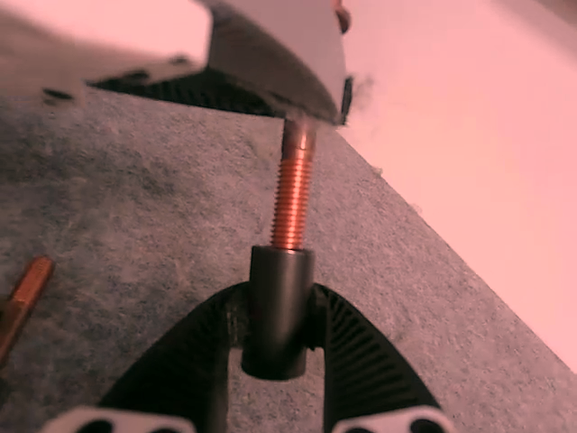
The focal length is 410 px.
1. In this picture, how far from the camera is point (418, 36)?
By my estimate, point (418, 36) is 17.0 inches from the camera.
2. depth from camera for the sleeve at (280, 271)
In camera coordinates, the sleeve at (280, 271) has a depth of 4.3 inches.
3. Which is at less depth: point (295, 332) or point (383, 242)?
Of point (295, 332) and point (383, 242), nearest the camera position is point (295, 332).
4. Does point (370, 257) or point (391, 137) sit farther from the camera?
Of point (370, 257) and point (391, 137), the camera is farther from point (391, 137).
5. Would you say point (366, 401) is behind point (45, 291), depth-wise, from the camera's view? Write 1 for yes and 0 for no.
0
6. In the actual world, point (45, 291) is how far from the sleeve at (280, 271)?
The direct distance between point (45, 291) and the sleeve at (280, 271) works out to 4.9 inches.
